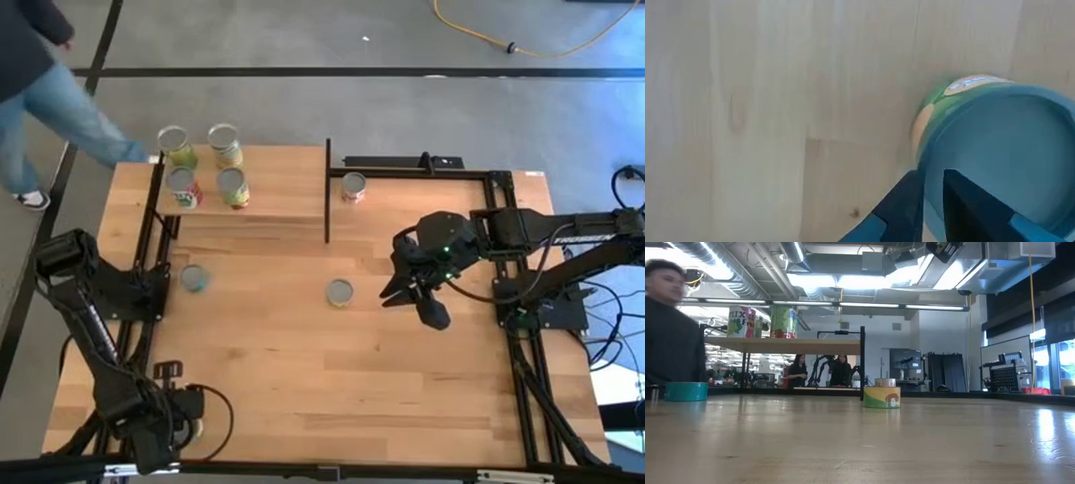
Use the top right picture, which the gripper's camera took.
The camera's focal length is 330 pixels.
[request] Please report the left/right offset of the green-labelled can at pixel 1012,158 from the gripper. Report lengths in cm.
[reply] right: 3.2cm
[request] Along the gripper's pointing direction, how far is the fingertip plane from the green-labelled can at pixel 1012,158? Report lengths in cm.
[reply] about 1.2cm
